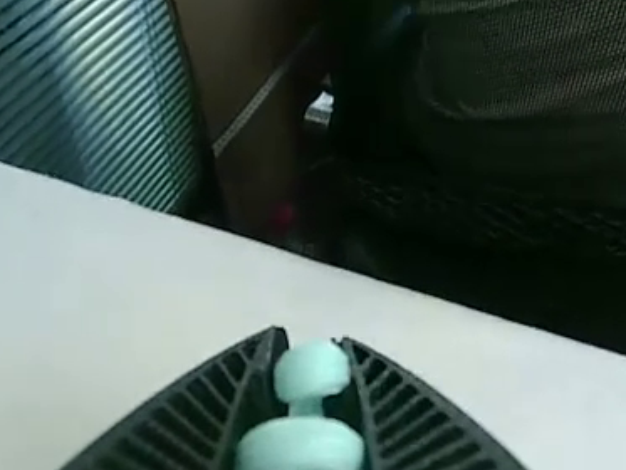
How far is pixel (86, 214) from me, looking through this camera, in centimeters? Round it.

about 50 cm

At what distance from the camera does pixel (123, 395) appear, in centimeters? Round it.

about 41 cm

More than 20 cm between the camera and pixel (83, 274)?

yes

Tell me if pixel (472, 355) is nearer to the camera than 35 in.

yes

